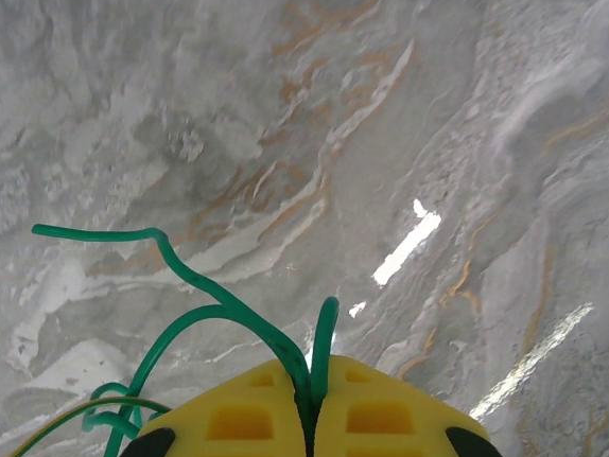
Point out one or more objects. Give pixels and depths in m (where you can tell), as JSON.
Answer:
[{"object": "marble tabletop", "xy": [441, 108], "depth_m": 0.135}, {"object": "green cable", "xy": [212, 293]}]

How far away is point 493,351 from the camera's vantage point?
0.161 m

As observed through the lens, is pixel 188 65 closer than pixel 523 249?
Yes

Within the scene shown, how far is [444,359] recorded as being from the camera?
16.0 cm

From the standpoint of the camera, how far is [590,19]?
0.434ft

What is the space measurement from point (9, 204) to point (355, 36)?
121 millimetres

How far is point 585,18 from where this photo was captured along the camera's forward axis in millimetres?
132

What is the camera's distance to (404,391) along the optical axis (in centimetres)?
7.5

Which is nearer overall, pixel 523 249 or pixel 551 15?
pixel 551 15

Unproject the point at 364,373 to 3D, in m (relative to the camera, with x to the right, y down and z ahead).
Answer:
(0.012, 0.029, 0.083)

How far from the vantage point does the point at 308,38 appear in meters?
0.126

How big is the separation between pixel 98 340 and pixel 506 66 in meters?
0.167

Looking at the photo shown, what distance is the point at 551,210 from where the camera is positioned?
0.148 m

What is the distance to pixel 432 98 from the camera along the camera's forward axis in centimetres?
13.4

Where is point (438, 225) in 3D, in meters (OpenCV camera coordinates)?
(0.047, -0.001, 0.146)

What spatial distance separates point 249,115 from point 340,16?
41 mm

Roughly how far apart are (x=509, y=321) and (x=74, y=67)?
0.569 ft
